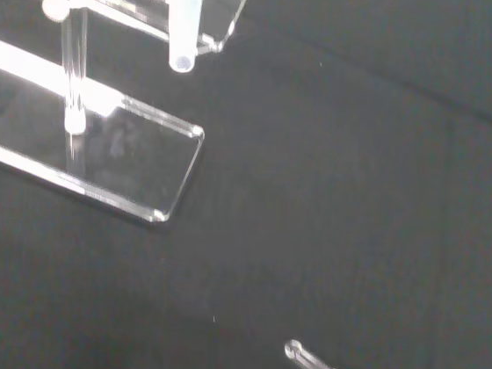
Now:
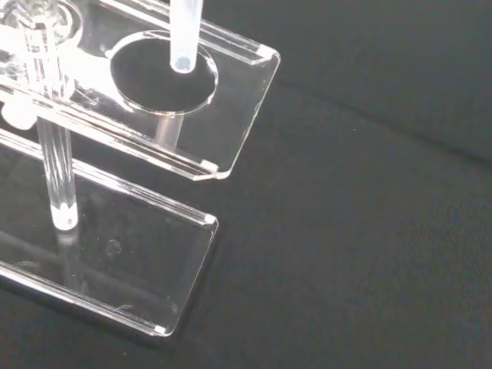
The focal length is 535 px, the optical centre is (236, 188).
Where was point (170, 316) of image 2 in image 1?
[166, 203]
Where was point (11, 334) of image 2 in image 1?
[33, 214]
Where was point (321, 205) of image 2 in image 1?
[293, 123]
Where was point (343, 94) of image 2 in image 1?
[312, 33]
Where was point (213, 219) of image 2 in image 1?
[200, 130]
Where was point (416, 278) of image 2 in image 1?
[371, 183]
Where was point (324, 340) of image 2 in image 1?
[294, 228]
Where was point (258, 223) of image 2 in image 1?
[239, 136]
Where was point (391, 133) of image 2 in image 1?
[353, 67]
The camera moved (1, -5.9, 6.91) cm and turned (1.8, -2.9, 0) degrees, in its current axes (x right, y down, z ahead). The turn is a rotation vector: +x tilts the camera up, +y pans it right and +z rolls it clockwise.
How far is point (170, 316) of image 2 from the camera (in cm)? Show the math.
In image 1: (166, 203)
Lens distortion: small
With the camera's turn undone = (166, 203) rotated by (-1.8, 2.9, 0) degrees = (193, 220)
Parallax in y = 220 - 316 = -96 px
Pixels from centre = 220 - 188 = 32 px
Depth = (focal length · move down - pixels from centre · move ahead) / parallax = (535 · (-5.9) - 32 · 6.91) / (-96) = (-3156.5 - 221.12) / (-96) = -3377.62 / (-96) = 35.2 cm
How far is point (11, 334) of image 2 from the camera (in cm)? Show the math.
In image 1: (33, 214)
Lens distortion: small
With the camera's turn undone = (33, 214) rotated by (-1.8, 2.9, 0) degrees = (63, 230)
Parallax in y = 230 - 334 = -104 px
Pixels from centre = 230 - 188 = 42 px
Depth = (focal length · move down - pixels from centre · move ahead) / parallax = (535 · (-5.9) - 42 · 6.91) / (-104) = (-3156.5 - 290.22) / (-104) = -3446.72 / (-104) = 33.1 cm
